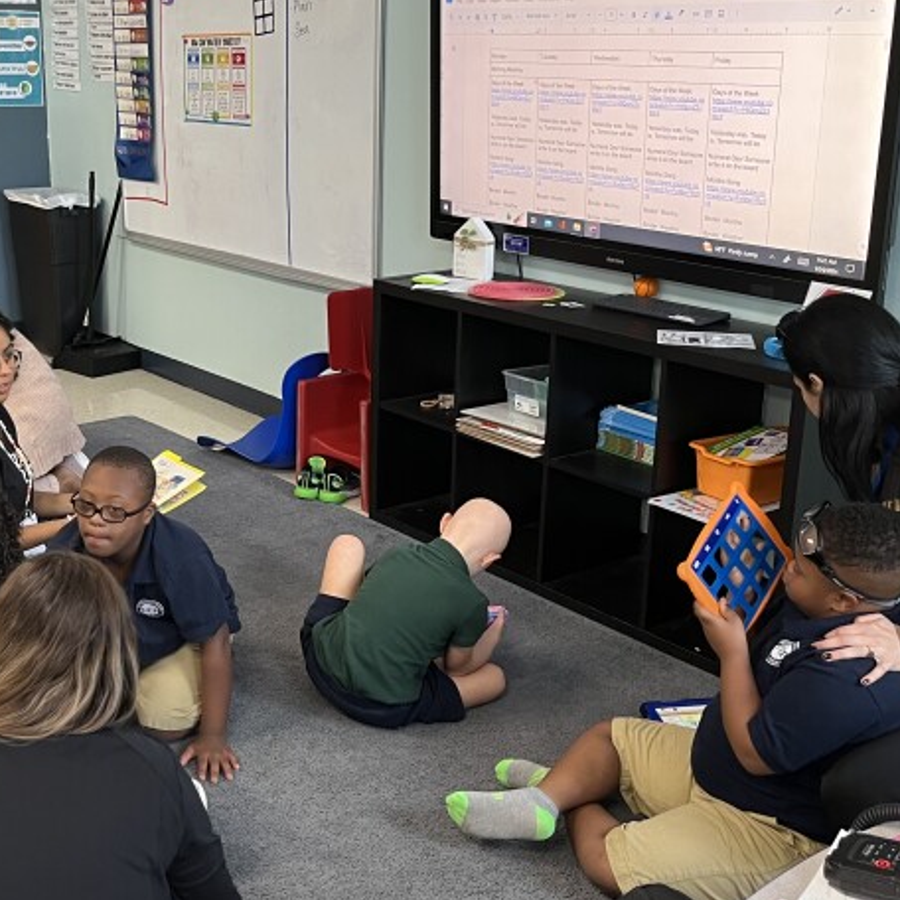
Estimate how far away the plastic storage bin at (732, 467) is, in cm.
318.4
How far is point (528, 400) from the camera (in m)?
3.703
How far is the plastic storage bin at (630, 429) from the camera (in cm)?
351.2
